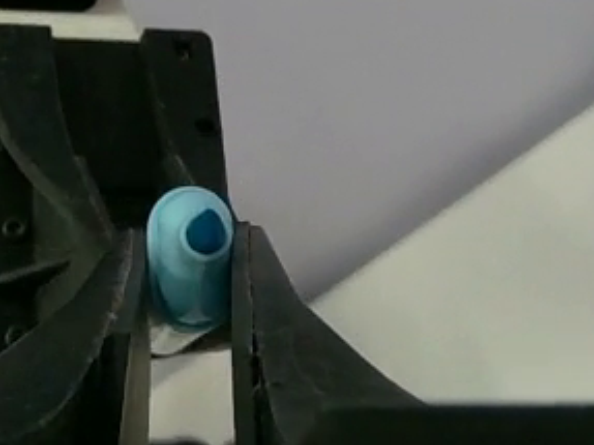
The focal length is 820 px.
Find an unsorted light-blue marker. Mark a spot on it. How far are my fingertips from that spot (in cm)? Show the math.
Where the fingertips would meet: pixel (198, 246), depth: about 14.9 cm
Unsorted light-blue marker: pixel (189, 228), depth: about 12.7 cm
Ahead = object depth - fingertip depth = 12.7 - 14.9 = -2.2 cm
Right of the fingertips: about -0.1 cm
Down from the fingertips: about -0.6 cm
Distance = sqrt(ahead^2 + right^2 + down^2) = sqrt((-2.2)^2 + (-0.1)^2 + (-0.6)^2) = 2.3 cm
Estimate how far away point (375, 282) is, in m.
0.659
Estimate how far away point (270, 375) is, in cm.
8.2
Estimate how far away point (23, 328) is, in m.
0.216
